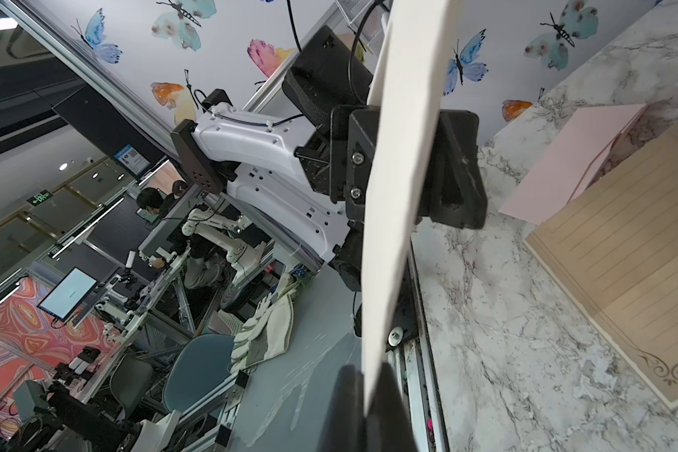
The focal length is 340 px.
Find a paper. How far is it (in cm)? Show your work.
Location: (562, 174)
Edge pixels: (525, 220), (615, 106)
Size in pixels = sqrt((615 - 525)**2 + (220 - 106)**2) = 145 px
Physical size ~ 21.9 cm
Distance = focal length * physical size / size in pixels = 340 * 21.9 / 145 = 51.4 cm
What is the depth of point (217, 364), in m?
1.333
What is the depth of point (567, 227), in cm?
36.3
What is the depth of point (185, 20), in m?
0.690
